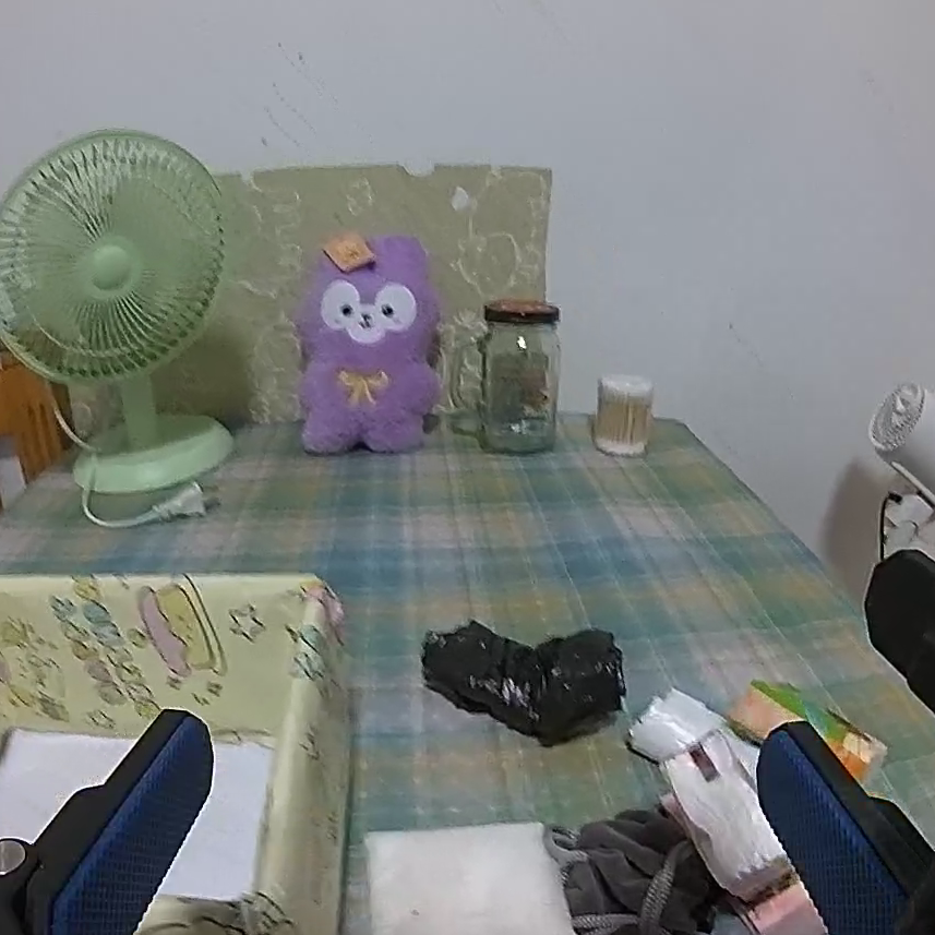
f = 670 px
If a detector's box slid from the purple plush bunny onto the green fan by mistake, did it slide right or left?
left
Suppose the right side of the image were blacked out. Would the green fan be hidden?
no
